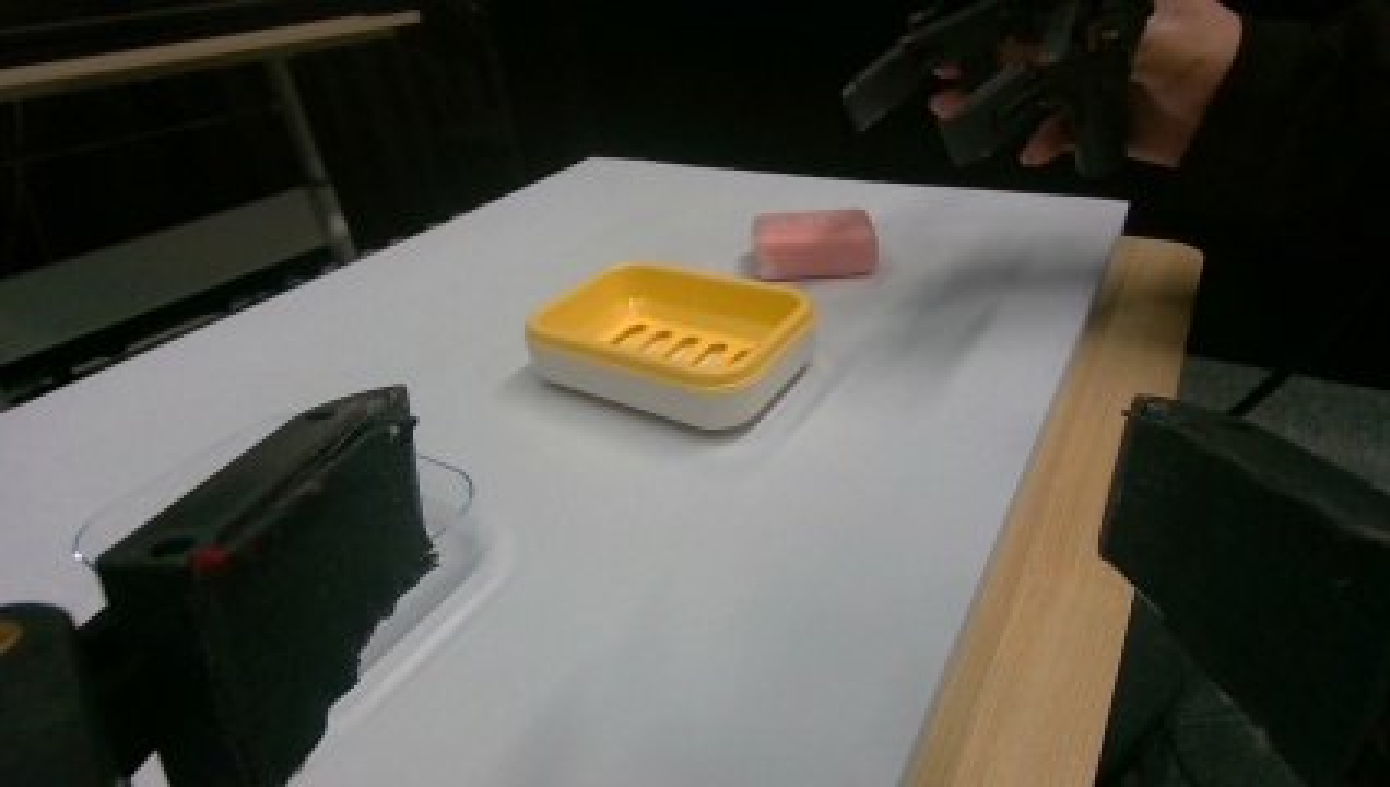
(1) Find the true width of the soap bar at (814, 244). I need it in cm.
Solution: My estimate is 4.4 centimetres.
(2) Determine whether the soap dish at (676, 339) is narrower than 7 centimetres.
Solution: no
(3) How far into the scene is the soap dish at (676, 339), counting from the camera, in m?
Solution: Approximately 0.381 metres.
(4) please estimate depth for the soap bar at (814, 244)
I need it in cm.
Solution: 43.7 centimetres from the camera.
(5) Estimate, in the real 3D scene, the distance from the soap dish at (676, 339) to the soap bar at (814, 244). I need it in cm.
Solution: Estimated: 11.8 centimetres.
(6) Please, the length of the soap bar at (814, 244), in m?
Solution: Estimated 0.074 metres.
